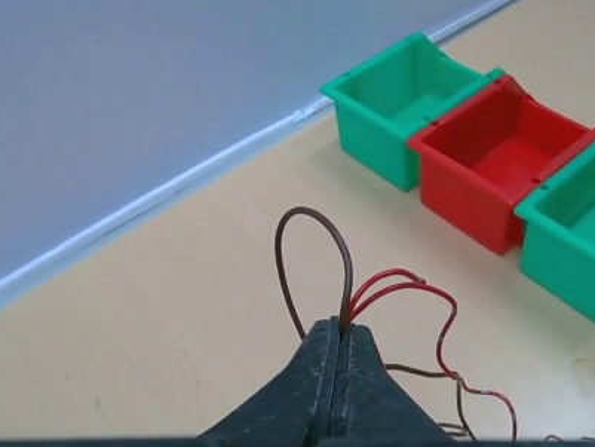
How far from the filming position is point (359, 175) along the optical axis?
60.7 cm

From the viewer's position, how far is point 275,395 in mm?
94

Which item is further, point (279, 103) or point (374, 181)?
point (279, 103)

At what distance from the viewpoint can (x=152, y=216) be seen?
2.085 feet

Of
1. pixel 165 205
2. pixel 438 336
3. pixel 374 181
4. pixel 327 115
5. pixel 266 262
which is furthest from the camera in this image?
pixel 327 115

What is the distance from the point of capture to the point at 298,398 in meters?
0.092

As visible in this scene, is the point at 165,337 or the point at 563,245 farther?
the point at 165,337

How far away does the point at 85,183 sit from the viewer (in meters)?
0.597

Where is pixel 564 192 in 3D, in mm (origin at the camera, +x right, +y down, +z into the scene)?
(222, -27, 464)

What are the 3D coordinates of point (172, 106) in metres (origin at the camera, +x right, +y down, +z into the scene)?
(-0.123, -0.116, 0.612)

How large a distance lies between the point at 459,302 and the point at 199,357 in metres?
0.222

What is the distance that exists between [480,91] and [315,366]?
495 millimetres

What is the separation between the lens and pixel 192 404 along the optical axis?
455 millimetres

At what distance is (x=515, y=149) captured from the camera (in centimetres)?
59.0

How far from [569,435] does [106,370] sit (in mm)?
368

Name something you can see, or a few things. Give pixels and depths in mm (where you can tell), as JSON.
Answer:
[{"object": "red strand", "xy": [411, 285]}, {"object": "red bin", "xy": [511, 165], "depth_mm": 575}]

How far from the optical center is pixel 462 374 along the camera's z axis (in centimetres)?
43.1

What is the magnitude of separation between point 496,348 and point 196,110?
1.270 ft
